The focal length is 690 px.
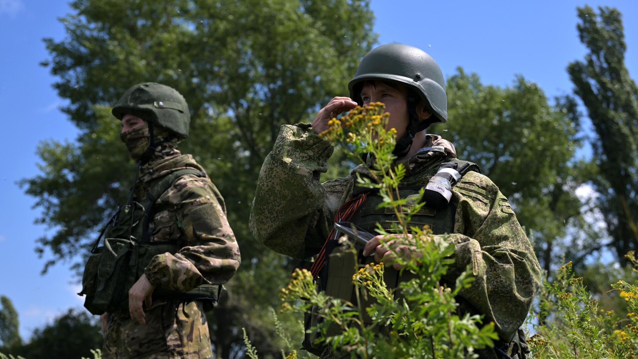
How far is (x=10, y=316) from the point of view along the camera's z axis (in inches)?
1475

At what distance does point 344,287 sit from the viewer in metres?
3.05

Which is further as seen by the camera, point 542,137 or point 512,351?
point 542,137

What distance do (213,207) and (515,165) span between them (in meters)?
29.0

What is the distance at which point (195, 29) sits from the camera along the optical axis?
29547 millimetres

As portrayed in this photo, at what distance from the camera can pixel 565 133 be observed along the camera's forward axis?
33.4 metres

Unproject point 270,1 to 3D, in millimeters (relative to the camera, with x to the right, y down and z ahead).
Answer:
(-1916, -7051, 27266)

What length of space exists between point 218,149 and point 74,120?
328 inches

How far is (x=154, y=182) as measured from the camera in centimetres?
507

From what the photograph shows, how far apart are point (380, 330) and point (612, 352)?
182 centimetres

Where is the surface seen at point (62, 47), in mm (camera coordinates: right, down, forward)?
(-12182, -6253, 32656)

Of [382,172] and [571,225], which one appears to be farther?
[571,225]

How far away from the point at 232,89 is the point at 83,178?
718 cm

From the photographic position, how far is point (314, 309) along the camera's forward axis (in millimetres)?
3229

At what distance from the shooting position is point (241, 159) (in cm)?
2794

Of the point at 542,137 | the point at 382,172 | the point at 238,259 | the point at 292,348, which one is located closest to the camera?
the point at 382,172

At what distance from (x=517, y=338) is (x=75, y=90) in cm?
3199

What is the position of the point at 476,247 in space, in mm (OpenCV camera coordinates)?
(631, 273, 2762)

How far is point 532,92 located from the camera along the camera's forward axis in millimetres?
32688

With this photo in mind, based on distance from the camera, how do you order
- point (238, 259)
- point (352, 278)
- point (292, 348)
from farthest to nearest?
point (238, 259) > point (292, 348) > point (352, 278)

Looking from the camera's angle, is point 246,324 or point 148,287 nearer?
point 148,287

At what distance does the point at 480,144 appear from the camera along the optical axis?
32594 mm

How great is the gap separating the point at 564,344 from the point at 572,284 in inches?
20.0
